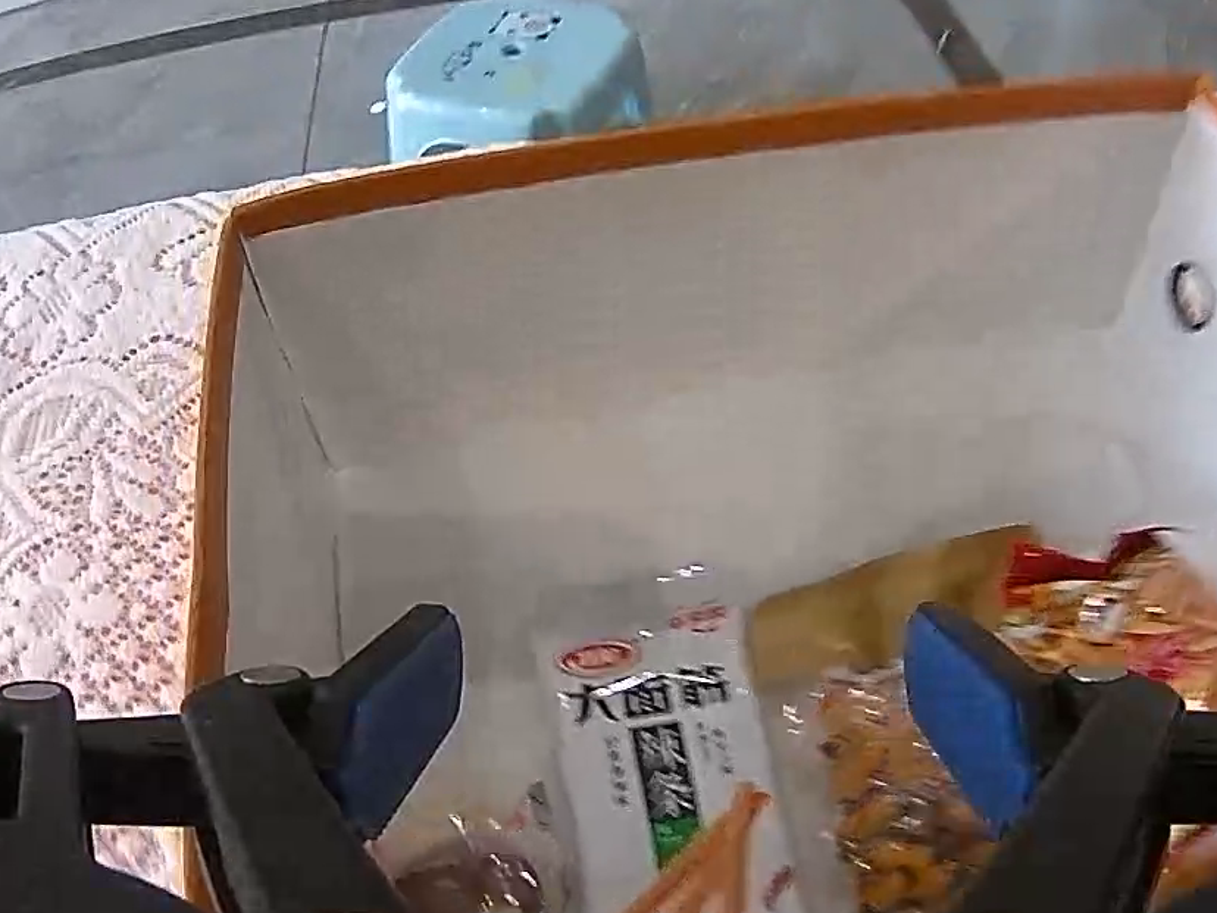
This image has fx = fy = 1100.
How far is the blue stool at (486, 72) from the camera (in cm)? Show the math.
Physical size: about 23.6 cm
Opposite edges: (386, 87), (640, 50)
Size in pixels = sqrt((640 - 386)^2 + (87 - 50)^2) = 257 px
Depth = focal length * physical size / size in pixels = 1100 * 23.6 / 257 = 101.0 cm
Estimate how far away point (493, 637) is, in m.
0.31
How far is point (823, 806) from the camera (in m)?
0.27
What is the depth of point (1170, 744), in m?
0.08
